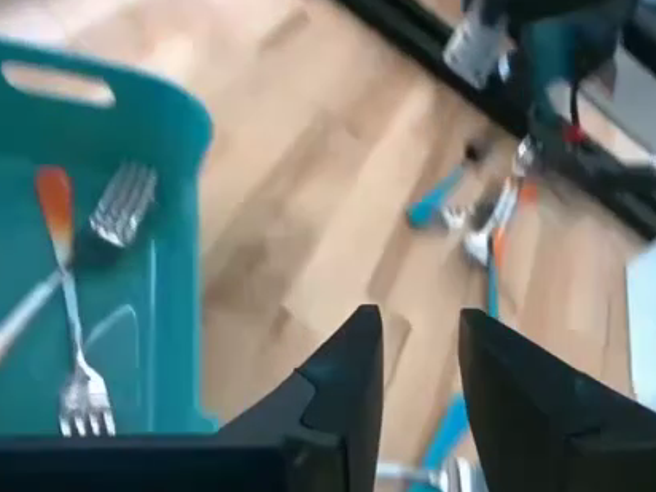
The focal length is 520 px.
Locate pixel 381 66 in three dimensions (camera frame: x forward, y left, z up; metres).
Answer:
(0.498, -0.053, 0.176)

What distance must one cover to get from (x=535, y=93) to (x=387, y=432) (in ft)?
1.26

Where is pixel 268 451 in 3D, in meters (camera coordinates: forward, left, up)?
(0.035, 0.004, -0.014)

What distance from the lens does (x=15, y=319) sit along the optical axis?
0.25 meters

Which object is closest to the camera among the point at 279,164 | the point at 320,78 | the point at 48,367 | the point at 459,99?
the point at 48,367

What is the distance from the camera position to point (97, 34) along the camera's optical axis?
1.230 ft

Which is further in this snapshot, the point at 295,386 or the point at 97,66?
the point at 97,66

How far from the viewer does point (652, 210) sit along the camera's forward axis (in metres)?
0.55

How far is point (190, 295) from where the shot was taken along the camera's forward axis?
0.862 ft

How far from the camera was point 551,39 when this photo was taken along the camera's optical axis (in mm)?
452

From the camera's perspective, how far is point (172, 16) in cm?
41.4

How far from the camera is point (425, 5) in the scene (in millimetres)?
563

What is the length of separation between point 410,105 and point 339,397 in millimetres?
454

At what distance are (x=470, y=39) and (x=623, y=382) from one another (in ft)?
1.25

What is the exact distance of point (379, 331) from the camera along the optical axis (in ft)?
0.30

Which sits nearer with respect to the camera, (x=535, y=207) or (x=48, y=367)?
(x=48, y=367)

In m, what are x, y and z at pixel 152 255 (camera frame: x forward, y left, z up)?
(0.308, 0.101, -0.005)

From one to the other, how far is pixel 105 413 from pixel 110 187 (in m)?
0.13

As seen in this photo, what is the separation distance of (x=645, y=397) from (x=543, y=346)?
0.10m

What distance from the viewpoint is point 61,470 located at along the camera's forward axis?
36 millimetres

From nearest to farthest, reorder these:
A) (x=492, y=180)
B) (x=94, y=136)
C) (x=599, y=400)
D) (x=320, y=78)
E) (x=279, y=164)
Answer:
(x=599, y=400), (x=94, y=136), (x=279, y=164), (x=320, y=78), (x=492, y=180)

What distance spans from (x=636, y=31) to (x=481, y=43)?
361mm

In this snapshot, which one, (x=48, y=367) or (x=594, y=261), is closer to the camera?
(x=48, y=367)
